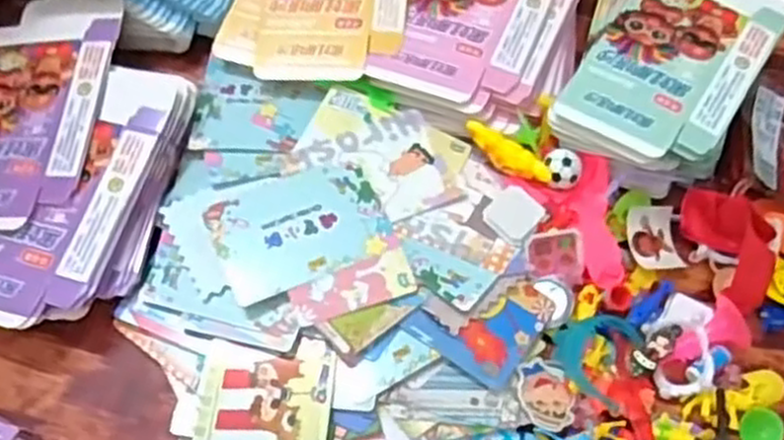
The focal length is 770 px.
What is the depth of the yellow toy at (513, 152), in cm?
42.6
